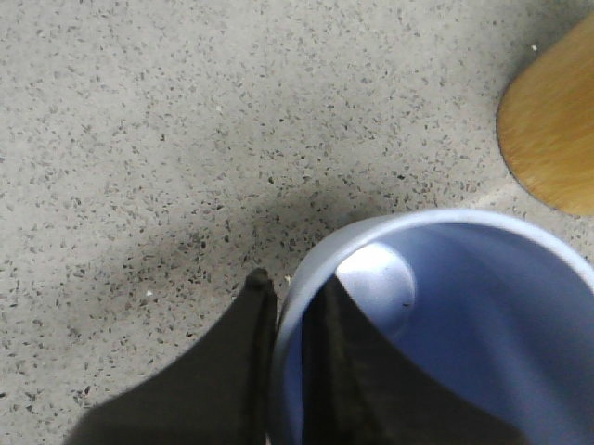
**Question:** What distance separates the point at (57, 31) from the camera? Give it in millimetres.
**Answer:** Looking through the camera, the point at (57, 31) is about 217mm away.

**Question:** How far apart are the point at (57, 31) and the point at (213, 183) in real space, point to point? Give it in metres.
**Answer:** The point at (57, 31) and the point at (213, 183) are 0.105m apart.

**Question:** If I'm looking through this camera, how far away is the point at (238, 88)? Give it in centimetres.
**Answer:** From the lens, the point at (238, 88) is about 21.7cm away.

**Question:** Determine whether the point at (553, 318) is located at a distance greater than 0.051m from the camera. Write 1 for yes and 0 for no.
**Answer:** 1

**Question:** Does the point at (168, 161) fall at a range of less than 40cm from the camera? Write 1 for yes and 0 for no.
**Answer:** 1

